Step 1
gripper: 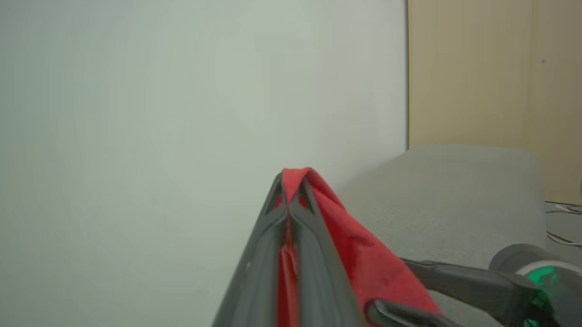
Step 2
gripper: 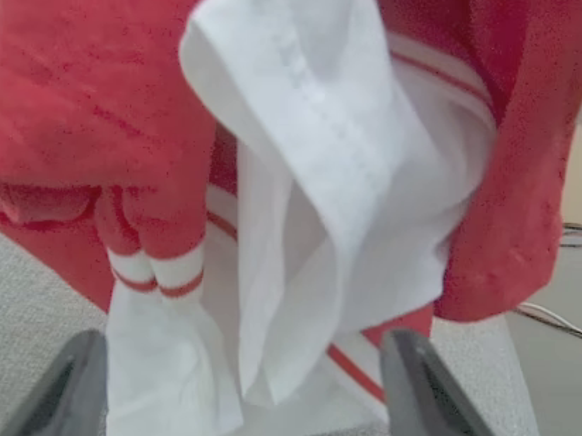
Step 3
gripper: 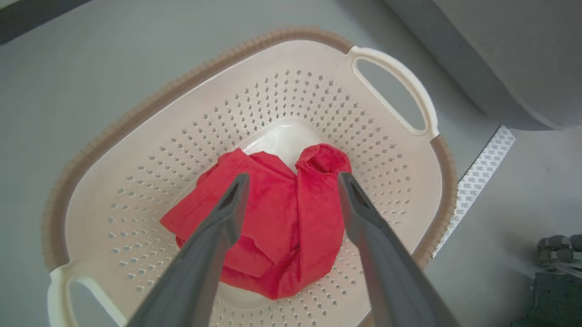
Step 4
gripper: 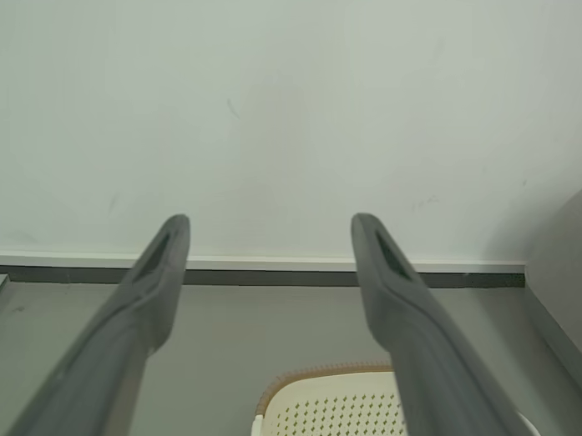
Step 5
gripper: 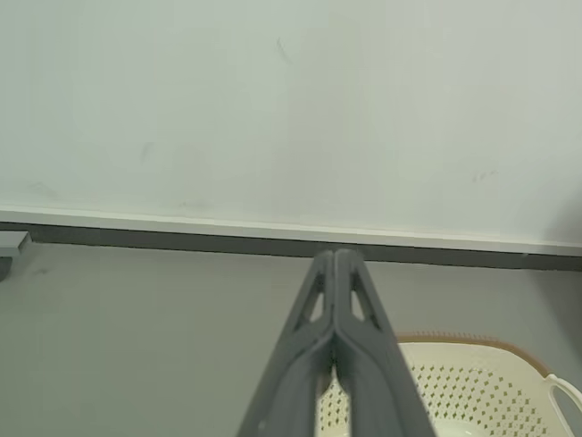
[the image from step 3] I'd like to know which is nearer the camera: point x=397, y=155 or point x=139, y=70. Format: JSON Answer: {"estimate": "point x=397, y=155"}
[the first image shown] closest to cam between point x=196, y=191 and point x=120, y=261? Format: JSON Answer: {"estimate": "point x=120, y=261"}
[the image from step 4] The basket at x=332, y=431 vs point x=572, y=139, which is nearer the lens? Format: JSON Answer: {"estimate": "basket at x=332, y=431"}
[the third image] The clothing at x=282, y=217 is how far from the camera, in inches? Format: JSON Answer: {"estimate_in": 8.7}
